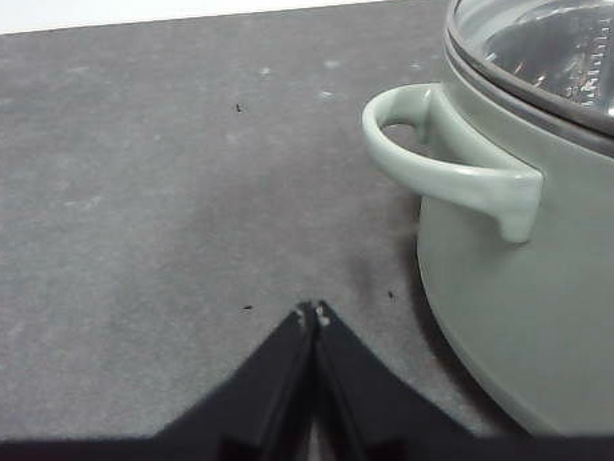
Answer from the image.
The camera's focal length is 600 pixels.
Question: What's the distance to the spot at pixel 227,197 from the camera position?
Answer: 0.389 m.

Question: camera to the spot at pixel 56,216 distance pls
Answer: 0.382 m.

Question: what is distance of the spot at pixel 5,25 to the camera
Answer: 0.700 m.

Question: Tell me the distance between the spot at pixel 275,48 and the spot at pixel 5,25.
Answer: 0.333 m.

